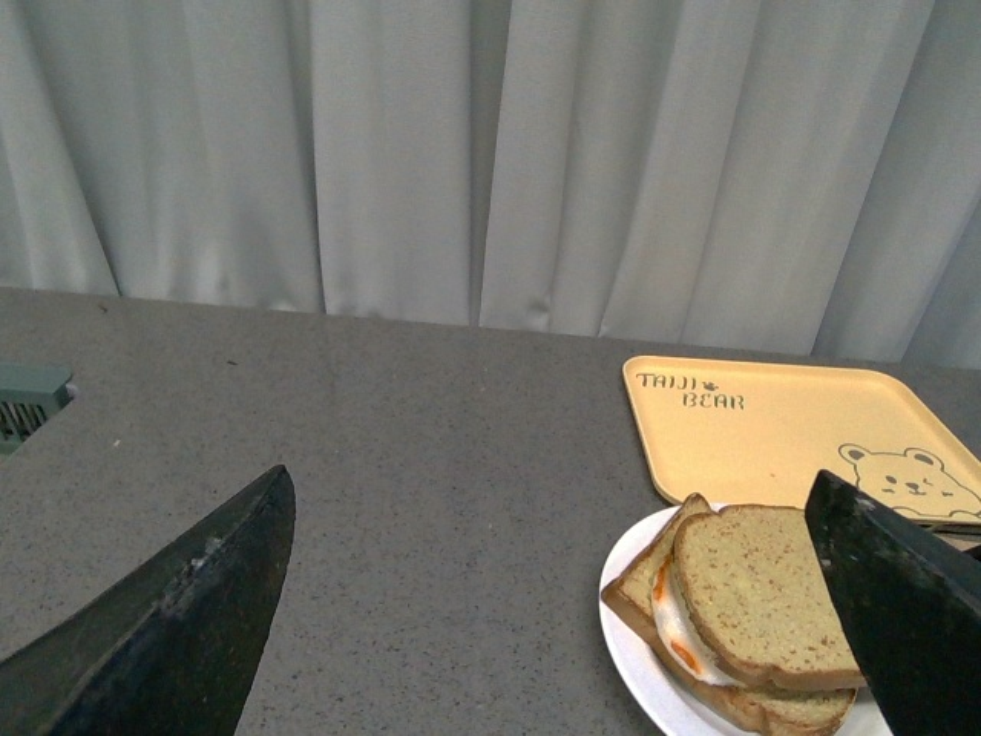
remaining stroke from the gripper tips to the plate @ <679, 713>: 0.116 m
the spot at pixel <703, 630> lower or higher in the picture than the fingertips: lower
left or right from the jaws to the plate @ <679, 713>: right
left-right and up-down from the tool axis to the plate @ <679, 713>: 0.094 m right, 0.259 m down
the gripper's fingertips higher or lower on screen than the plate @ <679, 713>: higher
